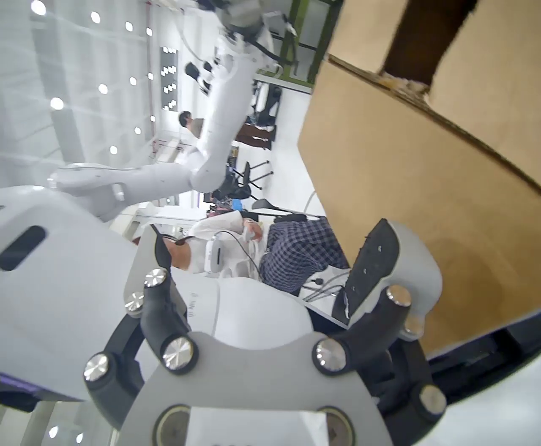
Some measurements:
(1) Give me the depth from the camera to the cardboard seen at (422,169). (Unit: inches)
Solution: about 4.7 inches
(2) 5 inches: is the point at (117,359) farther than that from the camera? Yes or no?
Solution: no
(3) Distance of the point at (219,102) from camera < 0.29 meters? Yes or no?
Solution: no
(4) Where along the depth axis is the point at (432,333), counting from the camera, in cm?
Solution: about 10.2 centimeters
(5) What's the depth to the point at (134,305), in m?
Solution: about 0.076 meters
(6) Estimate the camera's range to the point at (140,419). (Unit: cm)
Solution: about 4.5 centimeters
